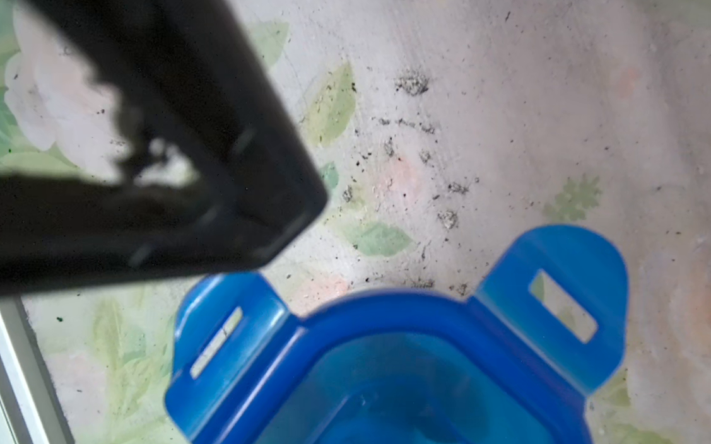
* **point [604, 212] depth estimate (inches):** 8.8
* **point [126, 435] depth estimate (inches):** 9.7
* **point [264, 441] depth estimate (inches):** 3.3
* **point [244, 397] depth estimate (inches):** 3.3
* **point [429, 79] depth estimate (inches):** 9.3
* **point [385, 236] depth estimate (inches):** 9.2
